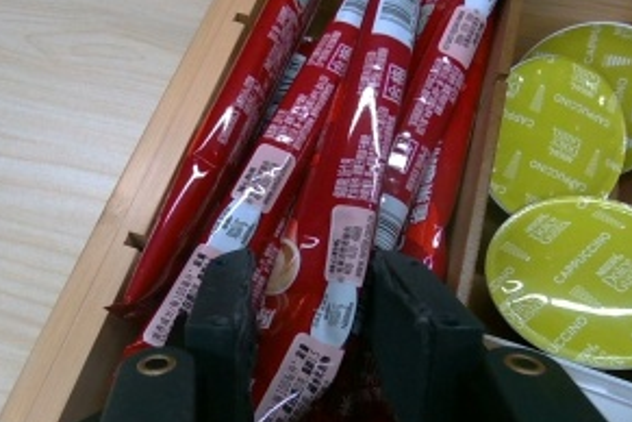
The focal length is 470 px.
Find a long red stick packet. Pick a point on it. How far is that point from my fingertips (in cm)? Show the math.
Where the fingertips would meet: at (308, 283), depth ≈ 11.2 cm
Long red stick packet: at (224, 131), depth ≈ 11.4 cm
Ahead = object depth - fingertip depth = 11.4 - 11.2 = 0.2 cm
Right of the fingertips ≈ -2.0 cm
Down from the fingertips ≈ -3.6 cm
Straight-line distance = √(ahead² + right² + down²) = √(0.2² + (-2.0)² + (-3.6)²) = 4.1 cm
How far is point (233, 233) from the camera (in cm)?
10.7
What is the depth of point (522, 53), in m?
0.170
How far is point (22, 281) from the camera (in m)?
0.184
